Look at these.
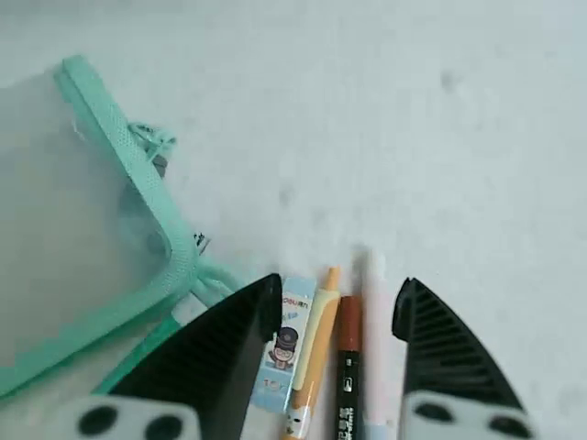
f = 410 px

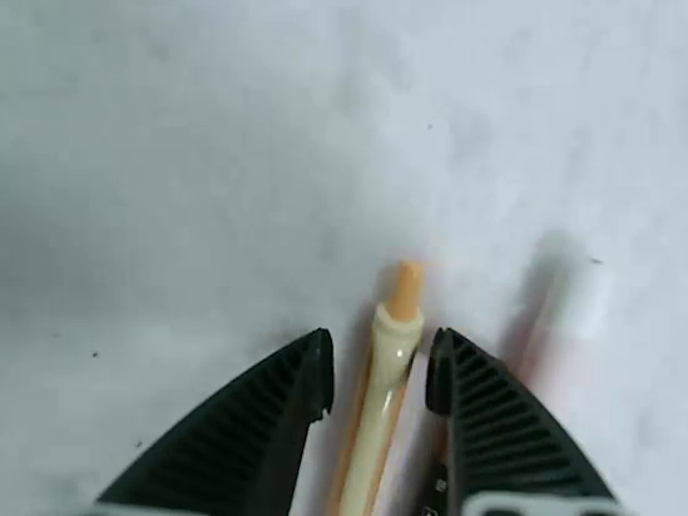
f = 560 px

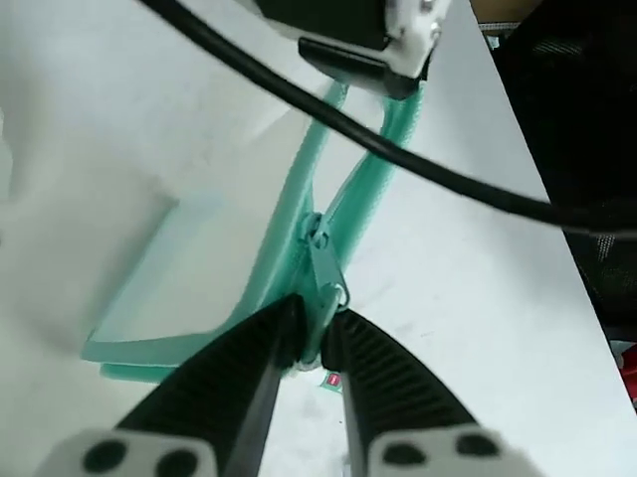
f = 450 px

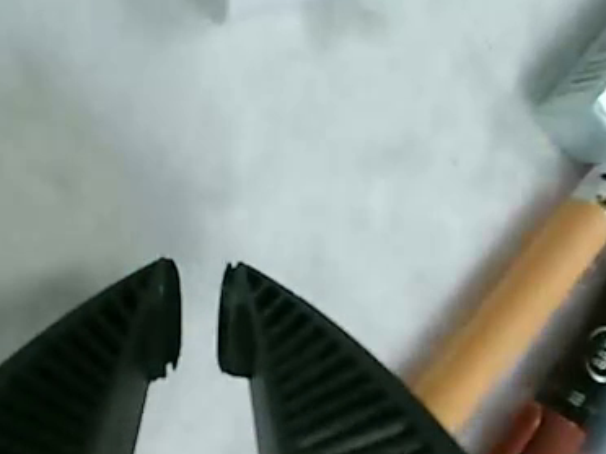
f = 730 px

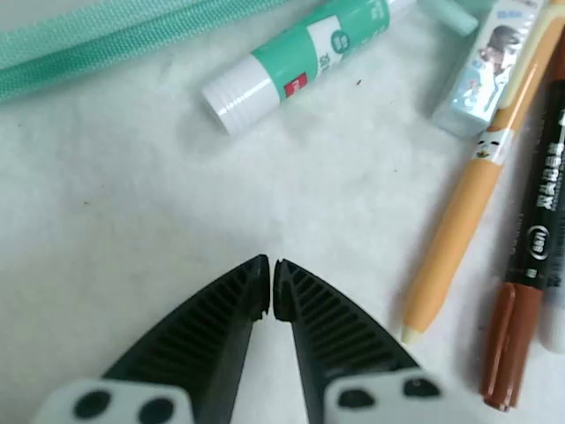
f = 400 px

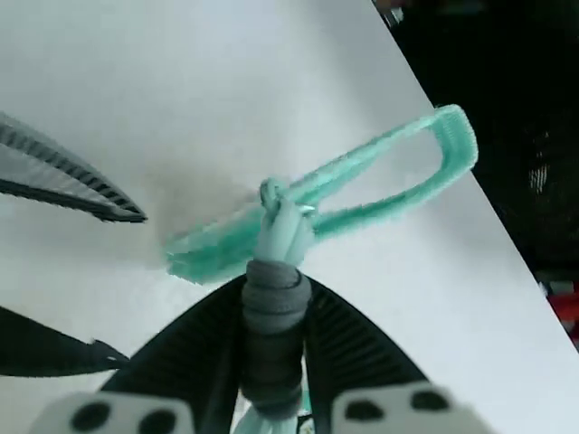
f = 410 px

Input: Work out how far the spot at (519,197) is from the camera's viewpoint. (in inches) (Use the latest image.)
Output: 21.2 inches.
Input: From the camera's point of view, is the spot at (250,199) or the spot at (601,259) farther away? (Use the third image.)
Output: The spot at (601,259).
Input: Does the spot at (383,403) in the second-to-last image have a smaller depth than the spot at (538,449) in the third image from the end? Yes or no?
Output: Yes.
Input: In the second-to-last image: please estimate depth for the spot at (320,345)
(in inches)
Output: 3.7 inches.
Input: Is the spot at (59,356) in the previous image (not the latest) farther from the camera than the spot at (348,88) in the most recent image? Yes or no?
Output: No.
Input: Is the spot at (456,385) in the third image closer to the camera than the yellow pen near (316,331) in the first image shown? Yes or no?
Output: No.
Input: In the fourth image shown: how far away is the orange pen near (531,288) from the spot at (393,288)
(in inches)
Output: 1.4 inches.
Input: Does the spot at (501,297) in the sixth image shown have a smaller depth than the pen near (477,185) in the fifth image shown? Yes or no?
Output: No.
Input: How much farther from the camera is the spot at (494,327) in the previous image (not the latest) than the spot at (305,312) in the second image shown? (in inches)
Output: 0.8 inches.
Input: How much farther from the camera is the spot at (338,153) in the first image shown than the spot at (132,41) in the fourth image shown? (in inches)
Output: 3.3 inches.
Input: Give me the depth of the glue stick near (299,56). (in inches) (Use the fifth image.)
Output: 5.7 inches.
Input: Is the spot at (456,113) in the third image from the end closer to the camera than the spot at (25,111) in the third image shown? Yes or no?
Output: Yes.
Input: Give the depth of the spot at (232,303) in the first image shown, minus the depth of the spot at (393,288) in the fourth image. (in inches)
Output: -2.4 inches.
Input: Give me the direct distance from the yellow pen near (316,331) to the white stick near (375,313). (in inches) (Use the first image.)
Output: 1.3 inches.
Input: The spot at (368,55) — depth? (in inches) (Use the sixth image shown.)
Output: 18.7 inches.
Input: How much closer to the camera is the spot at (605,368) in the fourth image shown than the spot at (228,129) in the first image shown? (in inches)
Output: 1.3 inches.
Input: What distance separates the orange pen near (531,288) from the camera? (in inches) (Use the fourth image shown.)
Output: 7.4 inches.
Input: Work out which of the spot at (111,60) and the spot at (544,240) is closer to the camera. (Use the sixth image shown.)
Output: The spot at (111,60).
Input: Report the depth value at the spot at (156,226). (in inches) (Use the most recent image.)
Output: 13.0 inches.
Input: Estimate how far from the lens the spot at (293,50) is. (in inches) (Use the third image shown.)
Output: 14.1 inches.
